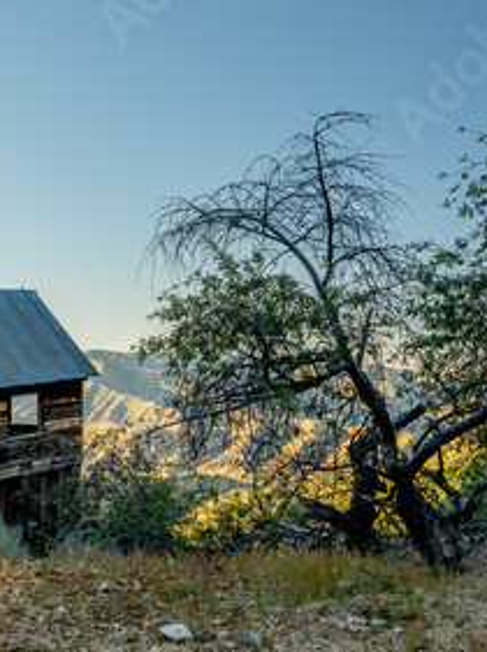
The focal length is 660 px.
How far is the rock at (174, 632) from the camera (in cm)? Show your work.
Edge pixels: (158, 632), (192, 633)
True span ≈ 26.9 cm
Apparent span = sqrt((192 - 158)^2 + (633 - 632)^2) = 34 px
Depth = focal length * true span / apparent span = 660 * 26.9 / 34 = 522.2 cm
